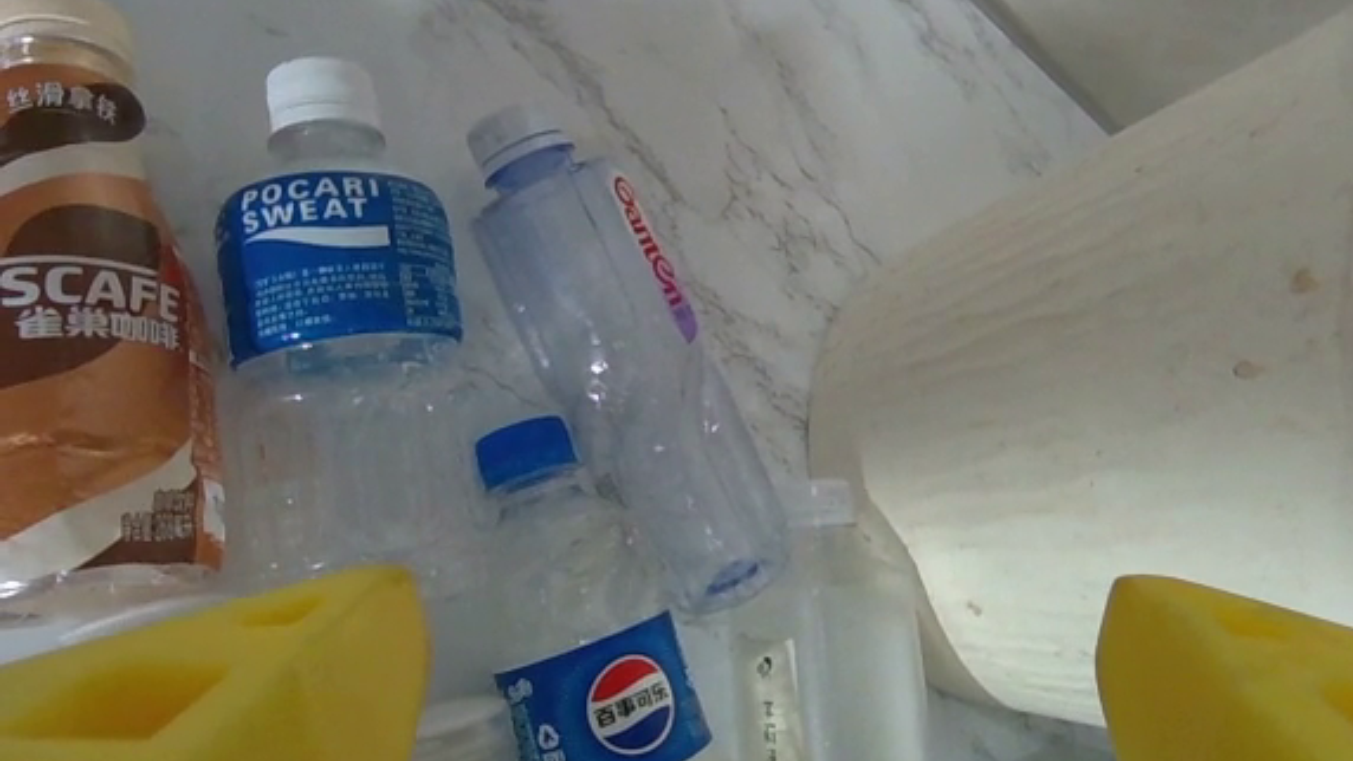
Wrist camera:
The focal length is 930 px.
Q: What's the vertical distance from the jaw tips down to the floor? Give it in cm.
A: The drop is 23 centimetres.
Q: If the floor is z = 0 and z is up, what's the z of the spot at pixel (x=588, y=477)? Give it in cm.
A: Its height is 2 centimetres.
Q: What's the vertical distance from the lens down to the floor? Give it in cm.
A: It's 31 centimetres up.
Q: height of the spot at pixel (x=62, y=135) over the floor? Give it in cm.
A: It's 4 centimetres up.
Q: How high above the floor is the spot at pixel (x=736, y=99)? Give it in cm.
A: It's 0 centimetres up.
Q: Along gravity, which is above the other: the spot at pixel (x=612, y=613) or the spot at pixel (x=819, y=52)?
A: The spot at pixel (x=612, y=613) is higher.
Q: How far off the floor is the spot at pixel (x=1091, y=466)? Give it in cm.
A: Its height is 14 centimetres.
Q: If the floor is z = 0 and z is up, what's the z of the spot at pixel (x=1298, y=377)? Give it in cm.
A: It's 21 centimetres up.
